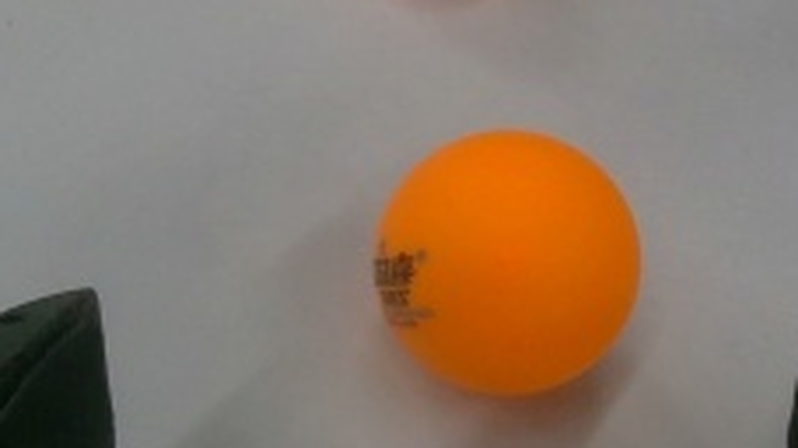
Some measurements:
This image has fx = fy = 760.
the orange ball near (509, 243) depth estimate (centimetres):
10.0
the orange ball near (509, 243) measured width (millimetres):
37
